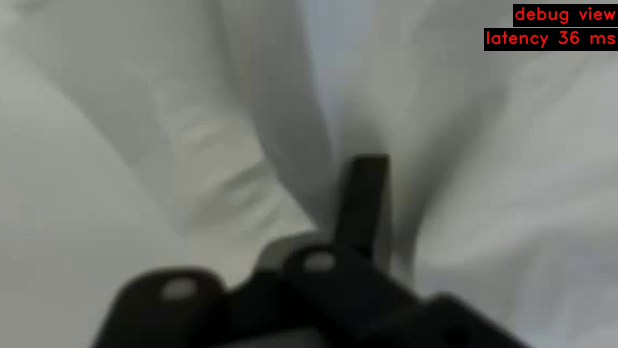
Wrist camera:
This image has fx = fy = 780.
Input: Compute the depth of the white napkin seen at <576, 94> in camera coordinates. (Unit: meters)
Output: approx. 0.167 metres
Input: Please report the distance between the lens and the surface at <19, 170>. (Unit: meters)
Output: approx. 0.159 metres
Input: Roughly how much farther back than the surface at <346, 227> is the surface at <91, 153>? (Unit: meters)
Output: approx. 0.029 metres
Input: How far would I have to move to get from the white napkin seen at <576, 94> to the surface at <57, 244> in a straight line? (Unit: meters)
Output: approx. 0.112 metres
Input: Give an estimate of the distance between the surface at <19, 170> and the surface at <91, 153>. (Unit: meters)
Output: approx. 0.013 metres
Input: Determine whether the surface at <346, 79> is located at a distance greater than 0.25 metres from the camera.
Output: no
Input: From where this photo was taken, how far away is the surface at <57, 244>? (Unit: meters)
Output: approx. 0.170 metres
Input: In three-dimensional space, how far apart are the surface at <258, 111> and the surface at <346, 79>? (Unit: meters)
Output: approx. 0.019 metres
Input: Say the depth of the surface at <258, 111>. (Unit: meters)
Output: approx. 0.159 metres
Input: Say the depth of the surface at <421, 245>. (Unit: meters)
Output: approx. 0.173 metres
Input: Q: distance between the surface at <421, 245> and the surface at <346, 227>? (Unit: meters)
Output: approx. 0.047 metres
